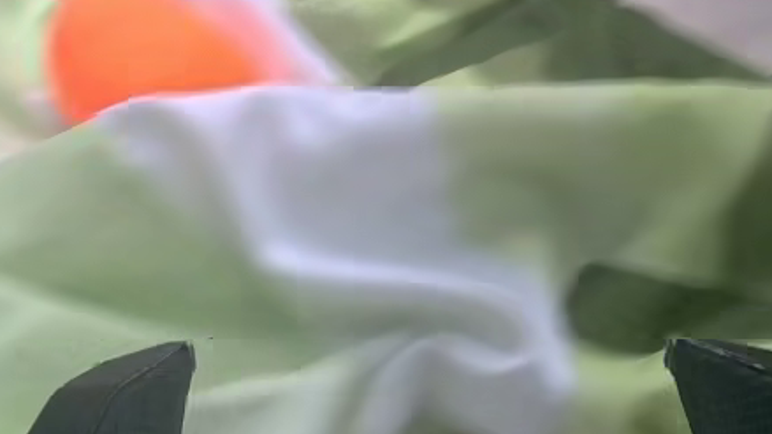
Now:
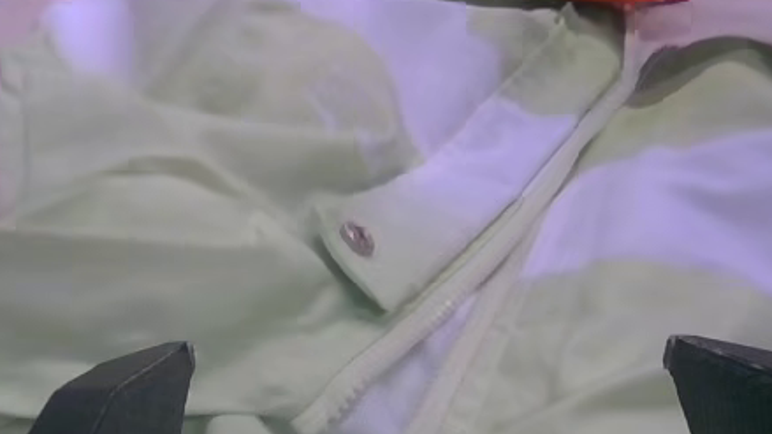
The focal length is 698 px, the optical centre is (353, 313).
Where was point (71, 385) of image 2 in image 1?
on the gripper
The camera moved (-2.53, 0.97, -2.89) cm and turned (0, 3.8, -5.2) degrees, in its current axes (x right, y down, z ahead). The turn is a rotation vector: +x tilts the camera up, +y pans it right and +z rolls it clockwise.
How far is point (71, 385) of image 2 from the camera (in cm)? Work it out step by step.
In image 1: it moves with the camera, so can't triangulate
Estimated depth ≈ 8.0 cm
